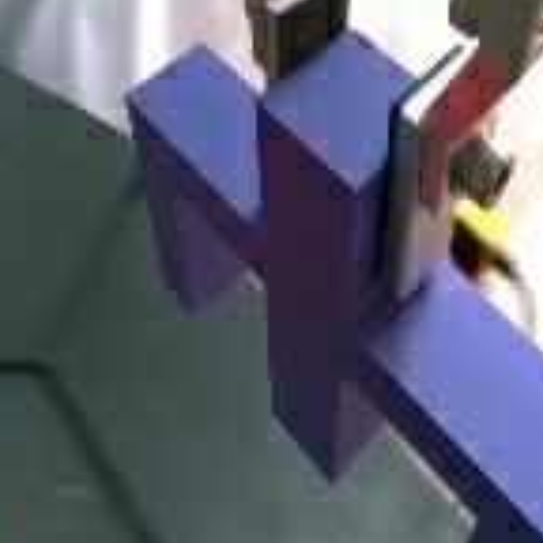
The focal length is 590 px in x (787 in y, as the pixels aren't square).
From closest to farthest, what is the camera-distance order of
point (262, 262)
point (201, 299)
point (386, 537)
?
1. point (262, 262)
2. point (201, 299)
3. point (386, 537)

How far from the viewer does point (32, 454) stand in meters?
0.478

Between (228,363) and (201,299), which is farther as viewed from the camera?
(228,363)

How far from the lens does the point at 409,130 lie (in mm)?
108

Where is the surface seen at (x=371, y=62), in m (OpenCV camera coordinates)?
(0.023, -0.036, 0.139)

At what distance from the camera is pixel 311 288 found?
0.145m

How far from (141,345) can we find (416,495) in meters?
0.279

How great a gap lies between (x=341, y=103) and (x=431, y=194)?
0.029 meters

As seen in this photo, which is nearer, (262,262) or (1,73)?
(262,262)

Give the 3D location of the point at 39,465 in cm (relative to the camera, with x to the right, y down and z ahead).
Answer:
(-18.3, 11.6, 47.4)

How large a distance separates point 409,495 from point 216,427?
17.6 centimetres

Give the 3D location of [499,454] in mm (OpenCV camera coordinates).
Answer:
(50, 30, 123)

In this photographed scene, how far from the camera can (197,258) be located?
0.217 meters

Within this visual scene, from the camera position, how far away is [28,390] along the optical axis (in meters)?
0.538

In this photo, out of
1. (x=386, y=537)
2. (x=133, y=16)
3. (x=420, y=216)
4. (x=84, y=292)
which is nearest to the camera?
(x=420, y=216)

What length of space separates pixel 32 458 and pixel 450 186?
44.4 centimetres

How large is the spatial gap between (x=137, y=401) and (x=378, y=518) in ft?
0.760

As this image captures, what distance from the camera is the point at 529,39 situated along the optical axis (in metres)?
0.093

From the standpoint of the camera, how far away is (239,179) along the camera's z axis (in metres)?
0.171

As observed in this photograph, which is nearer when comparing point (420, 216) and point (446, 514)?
point (420, 216)

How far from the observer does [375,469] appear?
50.8 centimetres

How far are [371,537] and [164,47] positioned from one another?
580 mm

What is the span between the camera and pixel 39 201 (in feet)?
1.891
